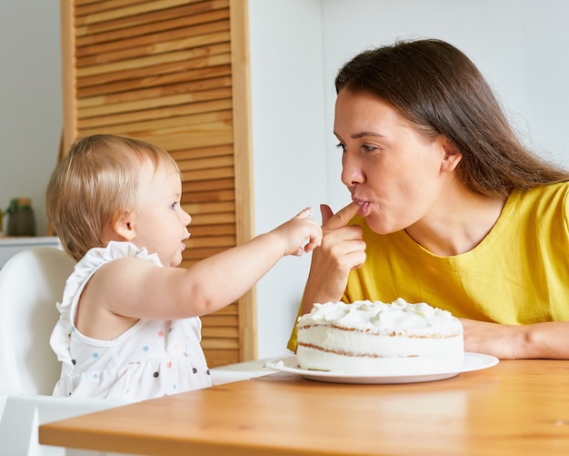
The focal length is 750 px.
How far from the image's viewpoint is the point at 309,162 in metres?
3.38

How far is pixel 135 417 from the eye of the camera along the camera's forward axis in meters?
0.70

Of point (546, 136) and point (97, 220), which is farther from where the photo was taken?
point (546, 136)

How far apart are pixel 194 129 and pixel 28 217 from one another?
4.23ft

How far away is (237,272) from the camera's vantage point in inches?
42.1

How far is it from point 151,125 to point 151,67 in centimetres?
25

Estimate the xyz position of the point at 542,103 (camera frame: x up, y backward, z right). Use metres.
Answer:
(0.51, -3.06, 1.06)

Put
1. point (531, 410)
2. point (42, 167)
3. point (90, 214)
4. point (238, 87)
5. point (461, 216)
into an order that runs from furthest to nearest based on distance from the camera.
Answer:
point (42, 167), point (238, 87), point (461, 216), point (90, 214), point (531, 410)

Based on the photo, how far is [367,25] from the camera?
11.2ft

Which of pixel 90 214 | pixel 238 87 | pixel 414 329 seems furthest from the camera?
pixel 238 87

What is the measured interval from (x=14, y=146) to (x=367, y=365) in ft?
12.2

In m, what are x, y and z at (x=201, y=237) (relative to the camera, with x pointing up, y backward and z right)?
(-0.04, -3.12, -0.35)

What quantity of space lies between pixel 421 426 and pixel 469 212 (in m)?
1.05

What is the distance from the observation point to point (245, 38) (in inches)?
118

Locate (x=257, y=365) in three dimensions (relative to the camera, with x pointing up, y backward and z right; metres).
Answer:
(-0.53, -2.86, -0.10)

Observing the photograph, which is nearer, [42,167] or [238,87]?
[238,87]

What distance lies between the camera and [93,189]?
1309 mm

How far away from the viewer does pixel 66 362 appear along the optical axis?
1204 mm

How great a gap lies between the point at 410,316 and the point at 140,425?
0.38 metres

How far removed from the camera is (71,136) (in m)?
3.46

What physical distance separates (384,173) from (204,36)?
1835 millimetres

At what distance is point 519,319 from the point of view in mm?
1527

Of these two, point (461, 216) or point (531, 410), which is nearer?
point (531, 410)
